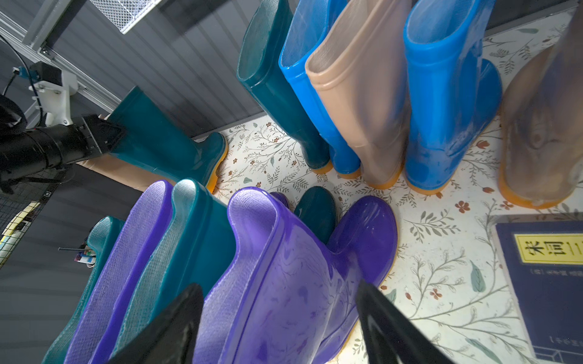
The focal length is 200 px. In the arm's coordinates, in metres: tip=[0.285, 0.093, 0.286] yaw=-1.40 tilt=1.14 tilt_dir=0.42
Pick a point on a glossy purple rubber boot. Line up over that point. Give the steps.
Glossy purple rubber boot: pixel (280, 314)
Spot straight below the gripper: (375, 320)
Offset right in the image ≈ -0.027 m
Offset up in the image ≈ -0.003 m
Image right, in the arm's axes = (cos(yaw), sin(yaw)) = (cos(-1.40), sin(-1.40)) = (0.170, -0.985)
Image up, in the arm's axes = (-sin(yaw), cos(yaw)) = (0.985, 0.170)
Move = offset right × image right + offset up × image up = -0.027 × (0.170, -0.985) + (-0.003) × (0.985, 0.170) = (-0.008, 0.026) m
Target = tip + move = (0.285, 0.093) + (-0.008, 0.026) = (0.277, 0.119) m
Distance to move = √((-0.008)² + 0.026²) = 0.027 m
Lined up already (within 0.02 m)? 0.027 ≥ 0.02, so no
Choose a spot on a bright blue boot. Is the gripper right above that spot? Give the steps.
Bright blue boot: pixel (454, 81)
Spot straight below the gripper: (375, 320)
Offset right in the image ≈ 0.119 m
Offset up in the image ≈ 0.127 m
Image right, in the arm's axes = (cos(yaw), sin(yaw)) = (cos(-1.40), sin(-1.40)) = (0.170, -0.985)
Image up, in the arm's axes = (-sin(yaw), cos(yaw)) = (0.985, 0.170)
Move = offset right × image right + offset up × image up = 0.119 × (0.170, -0.985) + 0.127 × (0.985, 0.170) = (0.145, -0.096) m
Target = tip + move = (0.285, 0.093) + (0.145, -0.096) = (0.430, -0.003) m
Distance to move = √(0.145² + (-0.096)²) = 0.174 m
Lined up (within 0.02 m)? 0.174 ≥ 0.02, so no
